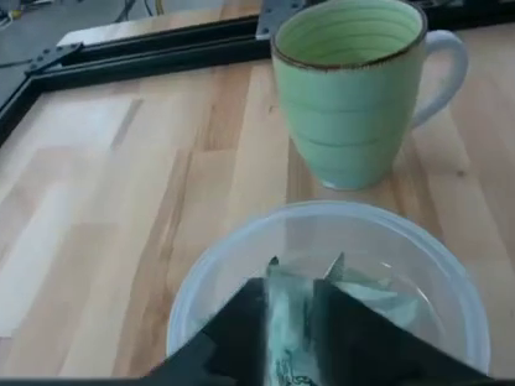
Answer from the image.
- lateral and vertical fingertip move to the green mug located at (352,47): 5 centimetres to the right; 8 centimetres up
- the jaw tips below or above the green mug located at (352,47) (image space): below
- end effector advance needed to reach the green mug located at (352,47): 19 centimetres
